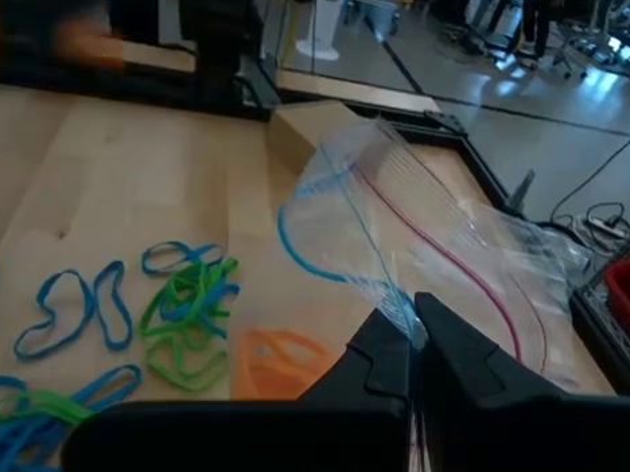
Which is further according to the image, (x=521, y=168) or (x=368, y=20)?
(x=368, y=20)

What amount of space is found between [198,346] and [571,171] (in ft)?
9.21

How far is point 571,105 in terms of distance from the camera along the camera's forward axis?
11.348 ft

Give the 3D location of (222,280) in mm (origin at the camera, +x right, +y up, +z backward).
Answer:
(-75, -37, -374)

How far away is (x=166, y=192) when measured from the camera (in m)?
0.45

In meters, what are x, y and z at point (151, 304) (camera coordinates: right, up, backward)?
(-0.124, -0.053, -0.350)

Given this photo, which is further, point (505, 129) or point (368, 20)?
point (368, 20)

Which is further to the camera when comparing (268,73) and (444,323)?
(268,73)

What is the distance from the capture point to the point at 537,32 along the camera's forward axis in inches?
155.18

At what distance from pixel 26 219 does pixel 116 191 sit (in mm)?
76

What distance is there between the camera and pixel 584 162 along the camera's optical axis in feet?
8.81

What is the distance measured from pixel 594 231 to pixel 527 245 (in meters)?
1.85

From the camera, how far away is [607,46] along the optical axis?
4.04m

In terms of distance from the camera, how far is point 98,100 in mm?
551

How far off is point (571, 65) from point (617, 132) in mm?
1205

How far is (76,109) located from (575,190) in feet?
8.33

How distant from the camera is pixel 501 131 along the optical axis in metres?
2.76

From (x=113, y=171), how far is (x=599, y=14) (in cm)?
502.7

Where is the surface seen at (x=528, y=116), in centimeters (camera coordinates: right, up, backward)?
(157.0, 88.2, -305.7)

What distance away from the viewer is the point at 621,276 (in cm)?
114.3

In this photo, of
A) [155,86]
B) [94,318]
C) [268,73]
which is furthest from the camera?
[268,73]

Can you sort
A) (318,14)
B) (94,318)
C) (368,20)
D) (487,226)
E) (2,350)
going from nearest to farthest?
(2,350) → (94,318) → (487,226) → (318,14) → (368,20)

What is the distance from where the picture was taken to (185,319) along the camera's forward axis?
0.34 m
